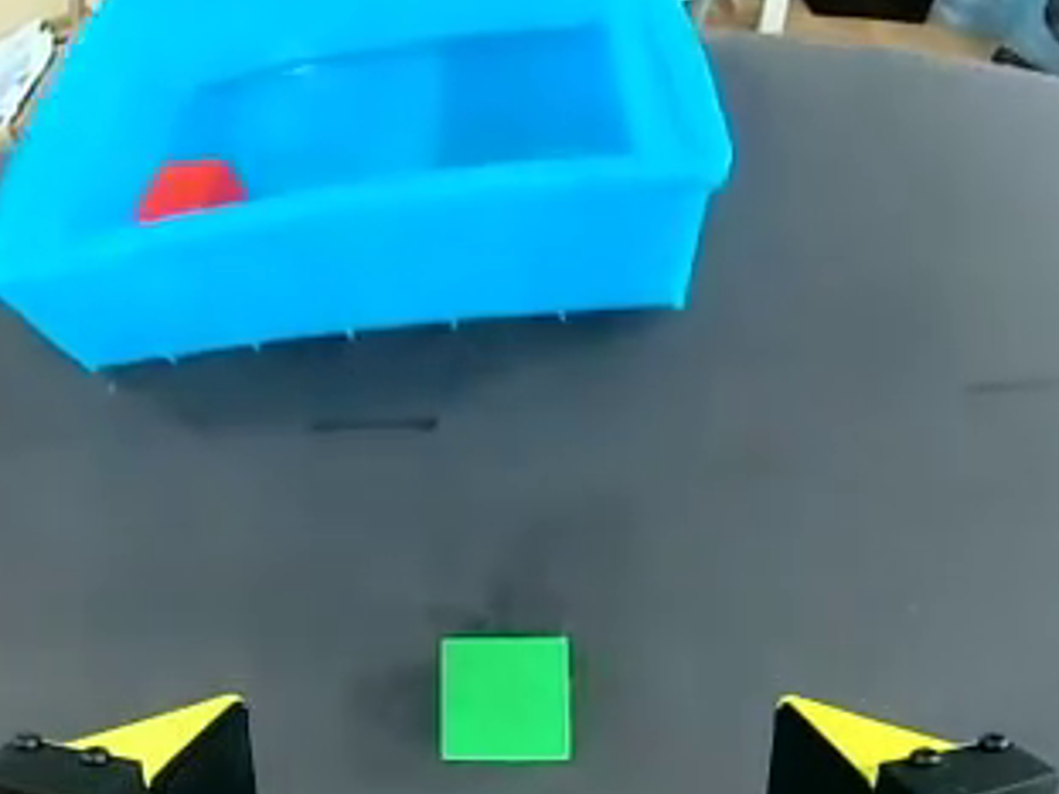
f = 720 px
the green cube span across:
0.031 m
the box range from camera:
0.175 m
